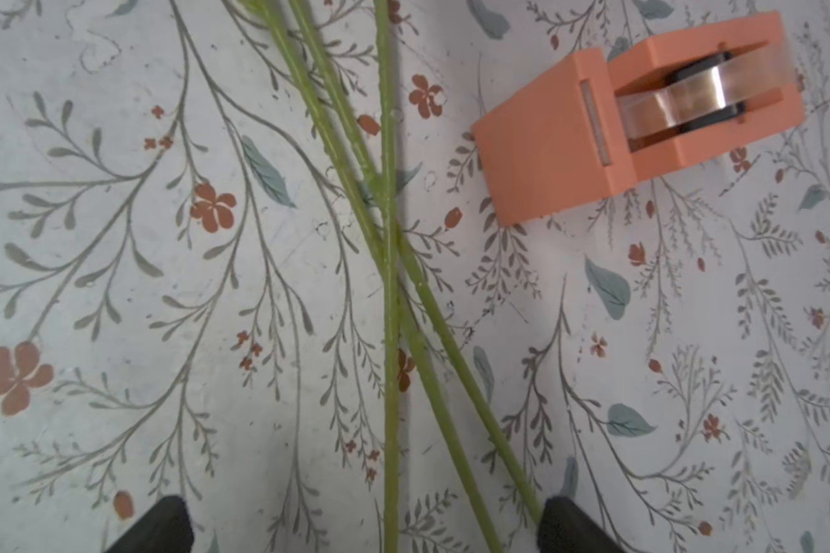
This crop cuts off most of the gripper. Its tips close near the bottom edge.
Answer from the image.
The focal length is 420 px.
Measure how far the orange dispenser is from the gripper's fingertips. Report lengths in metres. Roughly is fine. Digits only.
0.13
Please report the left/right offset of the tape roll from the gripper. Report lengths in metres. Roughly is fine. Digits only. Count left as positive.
-0.13
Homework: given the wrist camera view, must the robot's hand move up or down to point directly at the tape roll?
up
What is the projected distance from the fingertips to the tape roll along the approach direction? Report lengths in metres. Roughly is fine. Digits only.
0.09
